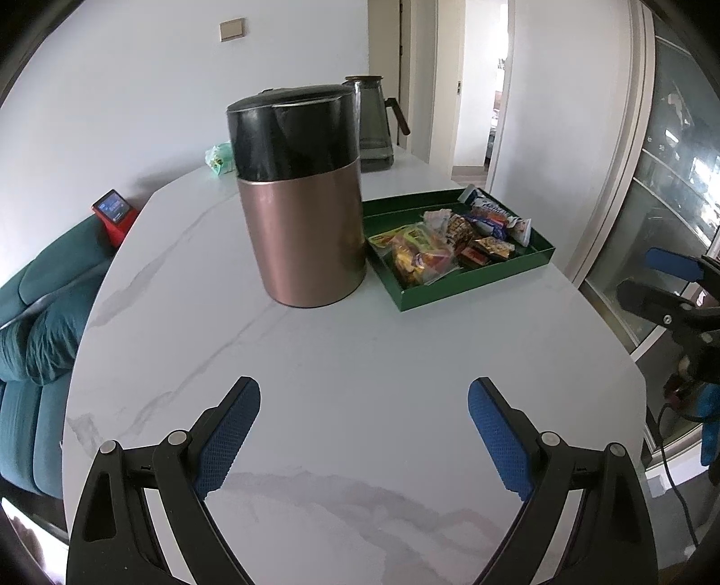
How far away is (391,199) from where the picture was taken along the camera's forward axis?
1.495ft

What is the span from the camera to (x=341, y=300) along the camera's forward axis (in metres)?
0.344

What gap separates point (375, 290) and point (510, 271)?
0.200m

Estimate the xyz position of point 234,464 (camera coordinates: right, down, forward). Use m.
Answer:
(-0.120, 0.150, 0.207)

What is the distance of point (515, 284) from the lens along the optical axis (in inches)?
14.14

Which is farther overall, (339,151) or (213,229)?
(213,229)

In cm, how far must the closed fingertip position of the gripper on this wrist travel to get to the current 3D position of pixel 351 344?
17.0

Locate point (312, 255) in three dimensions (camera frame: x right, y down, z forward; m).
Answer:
(-0.053, -0.051, 0.284)

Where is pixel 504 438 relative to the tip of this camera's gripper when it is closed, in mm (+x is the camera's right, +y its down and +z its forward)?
(47, 10, -55)

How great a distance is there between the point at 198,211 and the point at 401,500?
65.7 cm

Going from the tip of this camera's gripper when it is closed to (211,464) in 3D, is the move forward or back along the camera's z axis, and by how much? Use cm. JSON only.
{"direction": "back", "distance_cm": 6.5}

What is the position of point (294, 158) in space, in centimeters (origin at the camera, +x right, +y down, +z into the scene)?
(-5.8, -12.4, 20.7)

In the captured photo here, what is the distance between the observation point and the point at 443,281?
12.53 inches

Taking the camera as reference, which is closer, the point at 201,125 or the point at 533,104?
the point at 201,125

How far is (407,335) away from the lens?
0.307 meters

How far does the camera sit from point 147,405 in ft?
0.769

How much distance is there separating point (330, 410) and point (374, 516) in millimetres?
110

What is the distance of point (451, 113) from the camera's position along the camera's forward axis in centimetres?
190.9

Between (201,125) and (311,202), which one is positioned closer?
(311,202)

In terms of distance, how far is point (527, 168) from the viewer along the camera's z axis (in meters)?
1.223

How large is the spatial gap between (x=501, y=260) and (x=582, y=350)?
0.571ft

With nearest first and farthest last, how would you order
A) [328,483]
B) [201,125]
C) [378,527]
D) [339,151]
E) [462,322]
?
[378,527] → [328,483] → [339,151] → [462,322] → [201,125]

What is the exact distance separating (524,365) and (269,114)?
357mm

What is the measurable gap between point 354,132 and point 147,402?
14.80 inches

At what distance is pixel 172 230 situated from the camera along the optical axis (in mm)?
483

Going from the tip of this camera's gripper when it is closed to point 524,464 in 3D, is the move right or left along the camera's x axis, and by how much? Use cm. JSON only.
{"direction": "right", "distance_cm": 4.8}

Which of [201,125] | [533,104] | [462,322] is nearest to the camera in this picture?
[462,322]
